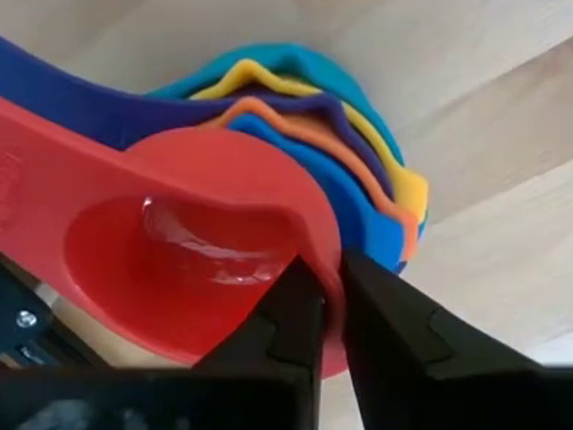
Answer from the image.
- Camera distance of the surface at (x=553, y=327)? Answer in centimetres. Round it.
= 24
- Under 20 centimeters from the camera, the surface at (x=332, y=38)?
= Yes
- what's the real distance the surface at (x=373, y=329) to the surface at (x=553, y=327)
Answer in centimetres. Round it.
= 20
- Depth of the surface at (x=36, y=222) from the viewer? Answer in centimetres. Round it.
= 8
